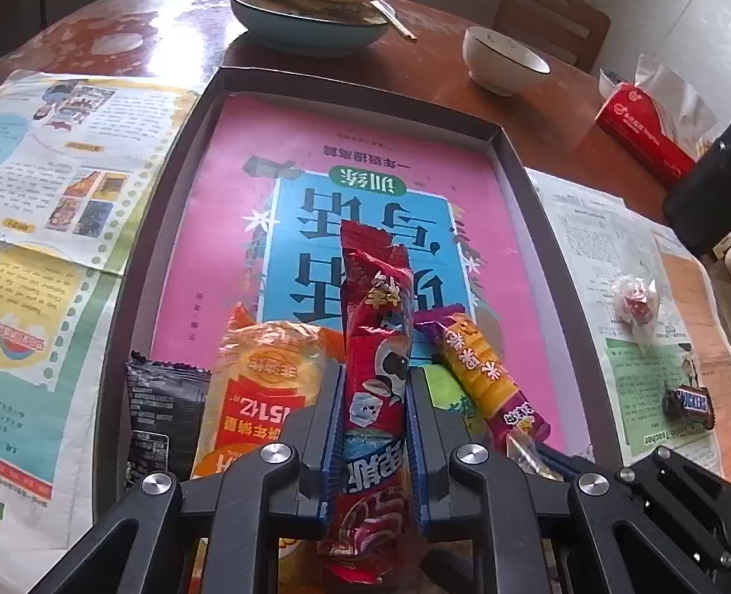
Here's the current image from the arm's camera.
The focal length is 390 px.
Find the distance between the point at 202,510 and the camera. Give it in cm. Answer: 6.8
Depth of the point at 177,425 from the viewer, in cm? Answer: 12.3
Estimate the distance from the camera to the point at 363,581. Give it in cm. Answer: 9.4
